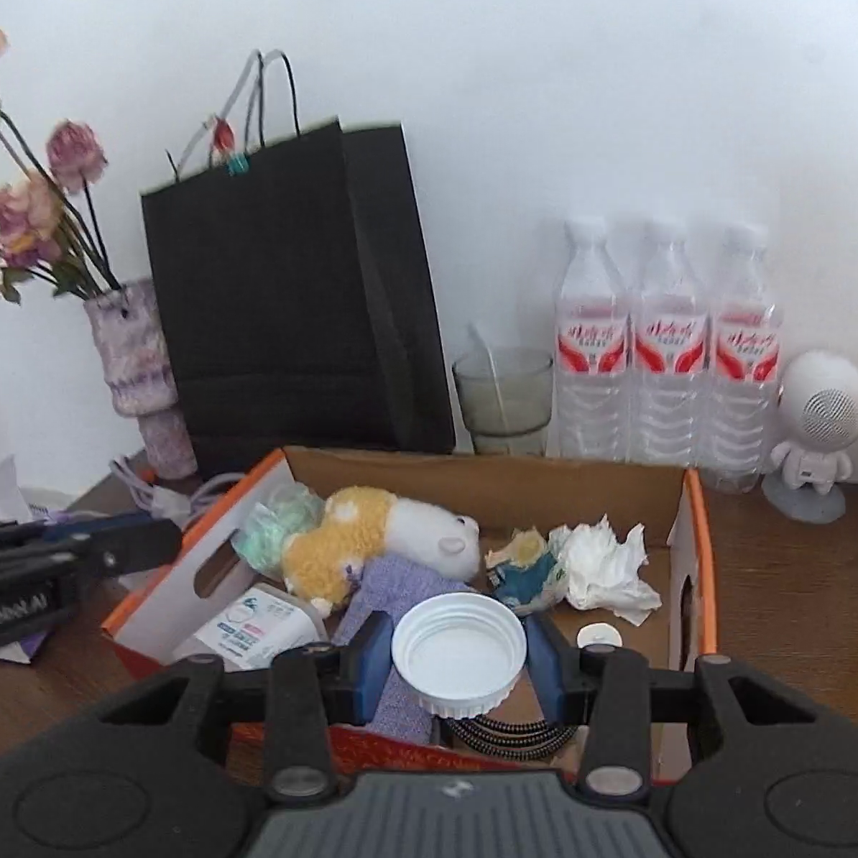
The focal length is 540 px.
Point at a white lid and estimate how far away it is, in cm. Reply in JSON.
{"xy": [458, 652], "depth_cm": 13.2}
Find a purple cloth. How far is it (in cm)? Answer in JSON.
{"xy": [401, 591], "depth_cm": 33.9}
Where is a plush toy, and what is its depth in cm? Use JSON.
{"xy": [379, 541], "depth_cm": 36.0}
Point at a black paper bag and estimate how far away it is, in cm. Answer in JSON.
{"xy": [293, 289], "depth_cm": 38.4}
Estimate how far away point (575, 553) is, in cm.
33.6
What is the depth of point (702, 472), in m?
0.429
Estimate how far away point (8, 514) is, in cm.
37.0
